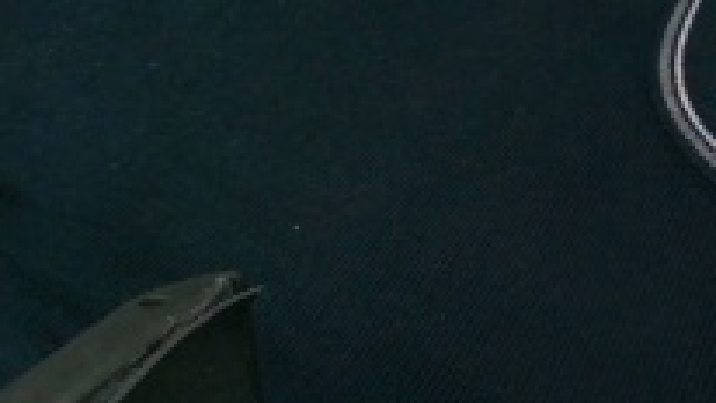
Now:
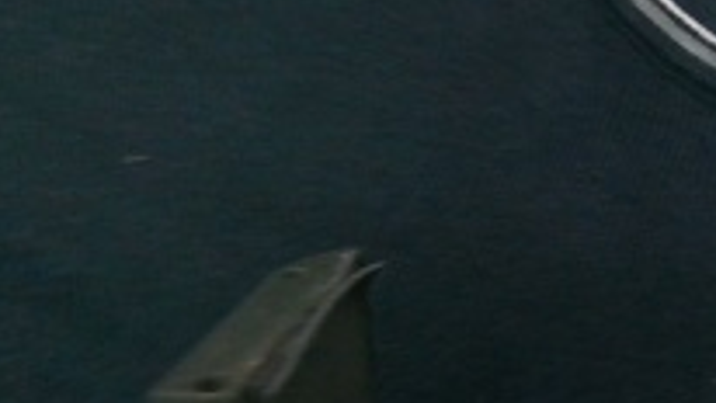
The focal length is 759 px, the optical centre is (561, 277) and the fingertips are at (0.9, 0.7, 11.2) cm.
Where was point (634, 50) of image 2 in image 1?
[697, 186]
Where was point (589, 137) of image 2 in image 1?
[659, 248]
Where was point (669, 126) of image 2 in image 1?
out of view
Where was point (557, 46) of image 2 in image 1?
[634, 178]
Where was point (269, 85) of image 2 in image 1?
[400, 183]
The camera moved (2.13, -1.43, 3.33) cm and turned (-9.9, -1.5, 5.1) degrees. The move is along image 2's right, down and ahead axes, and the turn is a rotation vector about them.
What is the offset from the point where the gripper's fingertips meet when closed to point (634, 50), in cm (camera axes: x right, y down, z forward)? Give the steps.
Same point in image 1: (697, 186)
Lens distortion: small
Without the rotation = (697, 186) rotated by (9.9, 1.5, -5.1) degrees = (708, 35)
Disparity in x = 708 - 634 = 74 px
Pixels from centre = 708 - 561 = 147 px
Depth = (focal length * move right - pixels from centre * move ahead) / disparity = (759 * 2.13 - 147 * 3.33) / 74 = (1616.67 - 489.51) / 74 = 1127.16 / 74 = 15.2 cm
Right of the camera = (x - centre x) * depth / focal length = (634 - 561) * 15.2 / 759 = 1.5 cm
Down from the camera = (y - centre y) * depth / focal length = (50 - 277) * 15.2 / 759 = -4.5 cm
Offset = (right, down, depth) - fingertips = (1.5, -4.5, 15.2) - (0.9, 0.7, 11.2) = (0.6, -5.2, 4.0) cm
Between the fingers? no
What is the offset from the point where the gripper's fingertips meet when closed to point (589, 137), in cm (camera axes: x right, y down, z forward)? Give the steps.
Same point in image 1: (659, 248)
Lens distortion: small
Without the rotation = (659, 248) rotated by (9.9, 1.5, -5.1) degrees = (673, 104)
Disparity in x = 673 - 589 = 84 px
Pixels from centre = 673 - 561 = 112 px
Depth = (focal length * move right - pixels from centre * move ahead) / disparity = (759 * 2.13 - 112 * 3.33) / 84 = (1616.67 - 372.96) / 84 = 1243.71 / 84 = 14.8 cm
Right of the camera = (x - centre x) * depth / focal length = (589 - 561) * 14.8 / 759 = 0.5 cm
Down from the camera = (y - centre y) * depth / focal length = (137 - 277) * 14.8 / 759 = -2.7 cm
Offset = (right, down, depth) - fingertips = (0.5, -2.7, 14.8) - (0.9, 0.7, 11.2) = (-0.4, -3.4, 3.6) cm
Between the fingers? no
